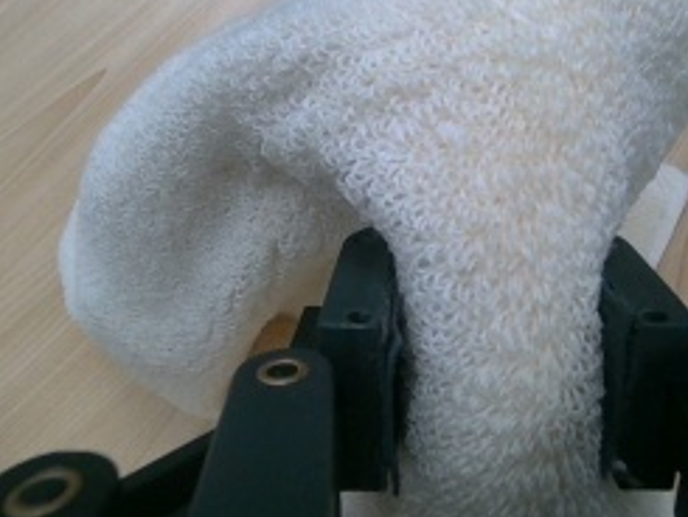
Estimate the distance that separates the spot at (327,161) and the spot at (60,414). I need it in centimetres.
roughly 19.1 centimetres
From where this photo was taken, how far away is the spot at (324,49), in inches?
roughly 3.5 inches
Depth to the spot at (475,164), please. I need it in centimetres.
roughly 8.3 centimetres
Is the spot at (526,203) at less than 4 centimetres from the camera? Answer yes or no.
no
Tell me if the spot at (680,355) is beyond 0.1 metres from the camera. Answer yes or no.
no
